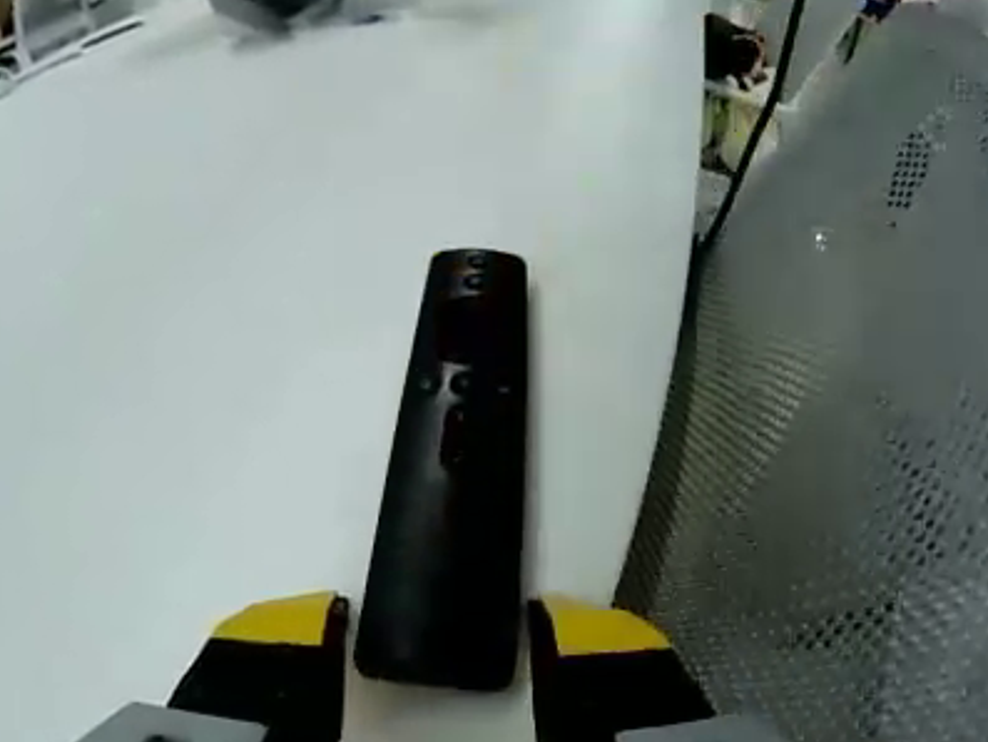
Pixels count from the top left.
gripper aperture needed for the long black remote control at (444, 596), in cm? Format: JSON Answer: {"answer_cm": 3.5}
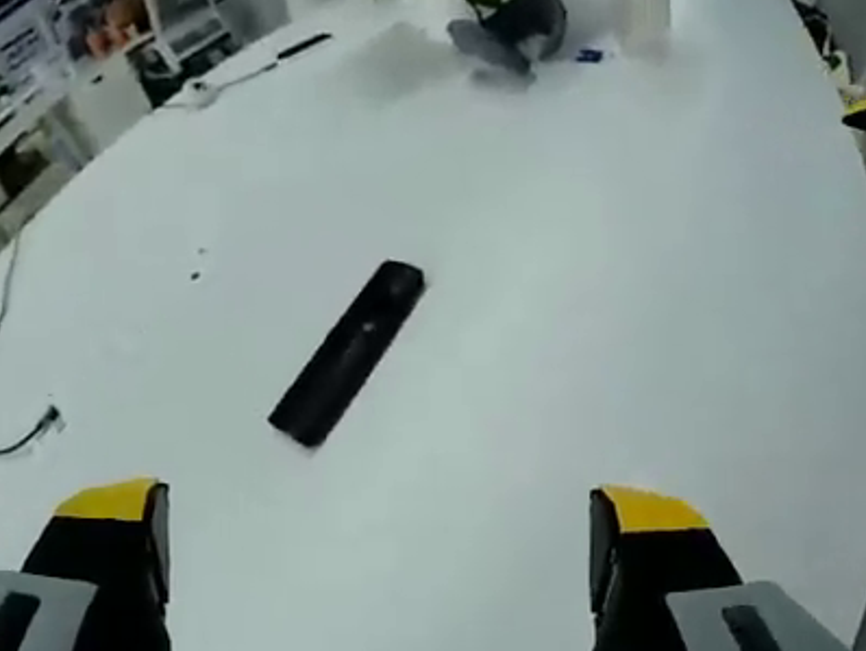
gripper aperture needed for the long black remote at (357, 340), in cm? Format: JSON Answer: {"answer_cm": 3.9}
